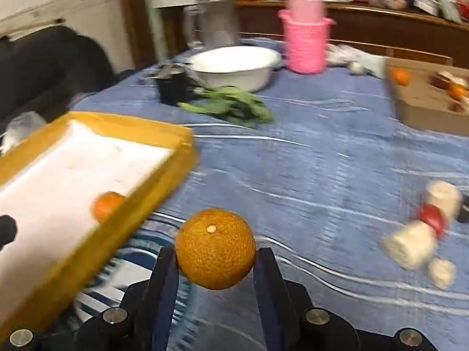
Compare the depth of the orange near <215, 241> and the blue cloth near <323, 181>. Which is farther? Farther: the blue cloth
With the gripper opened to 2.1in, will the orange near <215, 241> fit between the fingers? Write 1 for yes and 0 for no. 1
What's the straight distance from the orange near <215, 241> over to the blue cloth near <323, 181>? Estimated: 8.8in.
